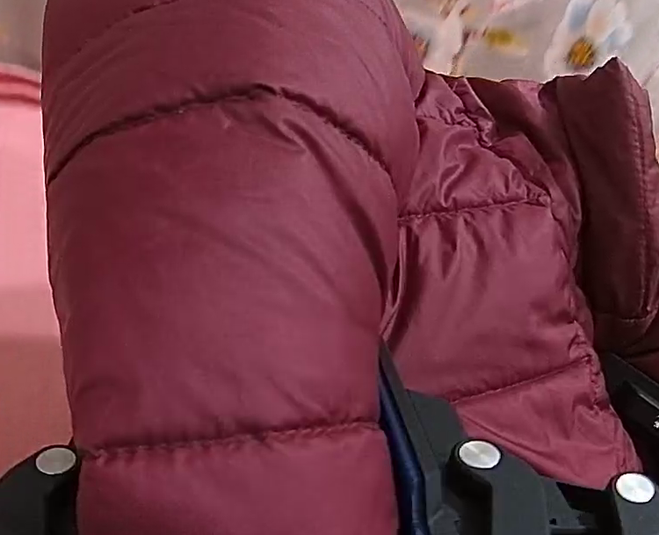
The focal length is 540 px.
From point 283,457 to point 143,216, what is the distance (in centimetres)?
4.4

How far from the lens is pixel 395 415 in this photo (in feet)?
0.30

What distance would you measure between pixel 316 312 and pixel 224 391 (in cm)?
2.1

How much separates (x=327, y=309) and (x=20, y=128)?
0.47 metres

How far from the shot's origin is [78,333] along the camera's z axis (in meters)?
0.08

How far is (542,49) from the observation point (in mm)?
659

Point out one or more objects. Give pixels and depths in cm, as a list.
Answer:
- dark red quilted puffer jacket (228, 258): 8.4 cm

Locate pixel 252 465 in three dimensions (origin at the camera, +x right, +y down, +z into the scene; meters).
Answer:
(-0.010, 0.028, 0.072)

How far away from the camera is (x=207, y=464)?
0.231ft

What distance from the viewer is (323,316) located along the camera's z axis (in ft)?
0.29

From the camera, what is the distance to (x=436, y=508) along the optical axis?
0.243ft

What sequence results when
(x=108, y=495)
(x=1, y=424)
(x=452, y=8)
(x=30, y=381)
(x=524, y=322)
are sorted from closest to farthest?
(x=108, y=495) < (x=524, y=322) < (x=1, y=424) < (x=30, y=381) < (x=452, y=8)

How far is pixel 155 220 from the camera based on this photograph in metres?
0.09

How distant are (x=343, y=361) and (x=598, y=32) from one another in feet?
2.54

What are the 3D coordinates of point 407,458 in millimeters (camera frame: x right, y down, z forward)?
(13, 31, 83)

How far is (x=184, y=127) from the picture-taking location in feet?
0.30

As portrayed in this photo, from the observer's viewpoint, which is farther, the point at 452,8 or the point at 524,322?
the point at 452,8

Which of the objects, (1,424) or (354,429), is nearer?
(354,429)
